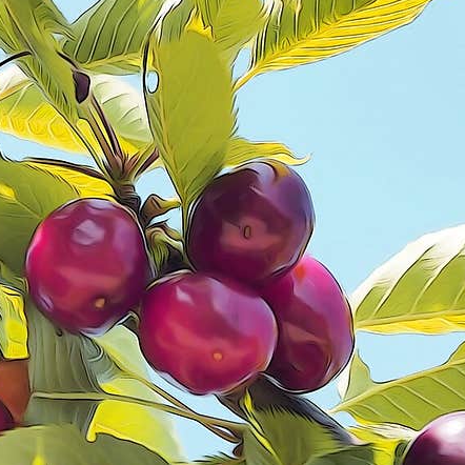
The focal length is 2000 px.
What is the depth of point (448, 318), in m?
0.386
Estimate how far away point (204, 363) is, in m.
0.311
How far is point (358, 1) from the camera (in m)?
0.361
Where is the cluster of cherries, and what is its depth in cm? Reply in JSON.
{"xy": [211, 294], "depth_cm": 31.2}
